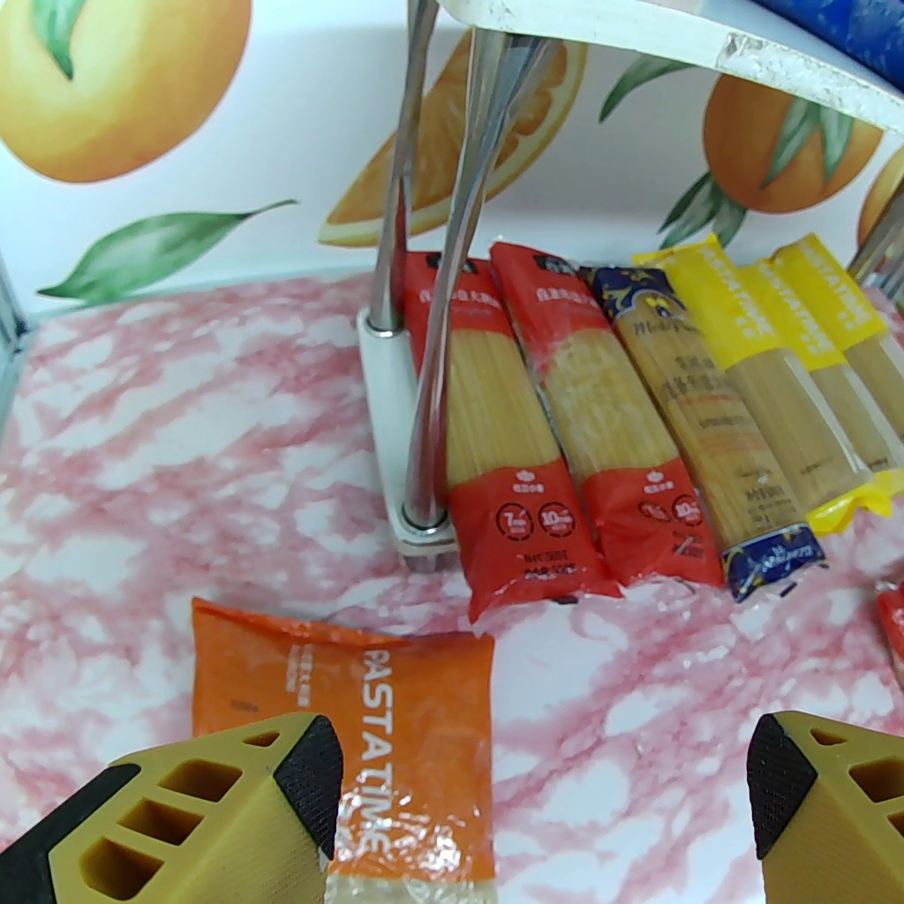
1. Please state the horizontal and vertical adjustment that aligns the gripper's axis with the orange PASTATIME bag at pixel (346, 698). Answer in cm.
The gripper should go 9.2 centimetres to the left and 16.1 centimetres down.
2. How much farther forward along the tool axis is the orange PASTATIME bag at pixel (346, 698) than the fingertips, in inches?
Around 5.4 inches forward.
